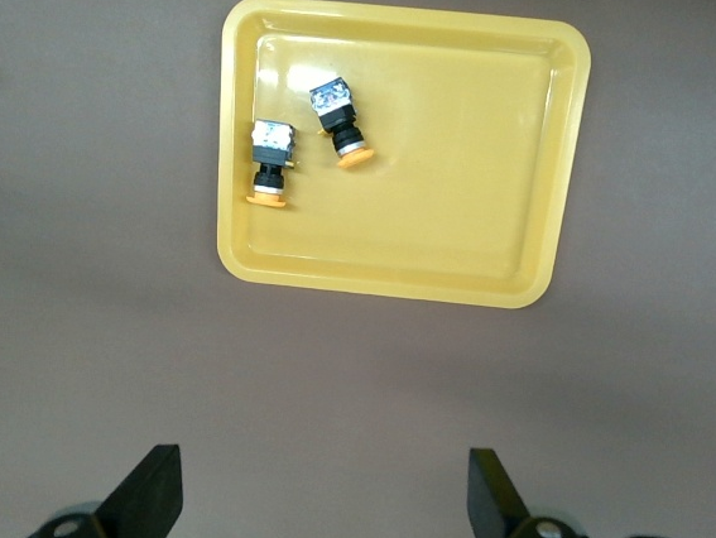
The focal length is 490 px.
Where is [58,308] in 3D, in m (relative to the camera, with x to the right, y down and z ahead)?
(-0.332, 0.044, 0.540)

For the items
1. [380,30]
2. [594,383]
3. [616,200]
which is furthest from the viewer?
[594,383]

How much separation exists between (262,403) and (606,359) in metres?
0.378

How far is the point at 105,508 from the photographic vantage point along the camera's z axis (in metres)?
0.114

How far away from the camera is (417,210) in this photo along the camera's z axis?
0.495 metres

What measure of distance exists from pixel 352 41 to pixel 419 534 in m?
0.547

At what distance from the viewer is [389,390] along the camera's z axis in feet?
1.754

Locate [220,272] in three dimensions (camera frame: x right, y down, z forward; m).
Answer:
(-0.146, 0.004, 0.520)

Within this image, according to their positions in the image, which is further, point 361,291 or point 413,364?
point 413,364

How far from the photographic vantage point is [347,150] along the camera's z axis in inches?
18.10

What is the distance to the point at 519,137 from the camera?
0.475 m

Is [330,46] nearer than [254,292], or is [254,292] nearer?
[330,46]

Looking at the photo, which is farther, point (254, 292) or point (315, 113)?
point (254, 292)

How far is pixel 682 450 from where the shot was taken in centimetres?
52.9

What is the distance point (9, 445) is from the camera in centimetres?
57.9

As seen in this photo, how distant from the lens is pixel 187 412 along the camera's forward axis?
0.555 meters

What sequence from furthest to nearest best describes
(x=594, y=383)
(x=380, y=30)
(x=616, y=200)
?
(x=594, y=383) → (x=616, y=200) → (x=380, y=30)

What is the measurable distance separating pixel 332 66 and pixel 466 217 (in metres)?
0.197

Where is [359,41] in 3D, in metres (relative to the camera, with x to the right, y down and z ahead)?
(0.001, -0.215, 0.465)

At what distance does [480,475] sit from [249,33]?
1.481 feet

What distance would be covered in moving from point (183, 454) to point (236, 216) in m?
0.291

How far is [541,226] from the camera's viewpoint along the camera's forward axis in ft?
1.571

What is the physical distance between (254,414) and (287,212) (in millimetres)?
232
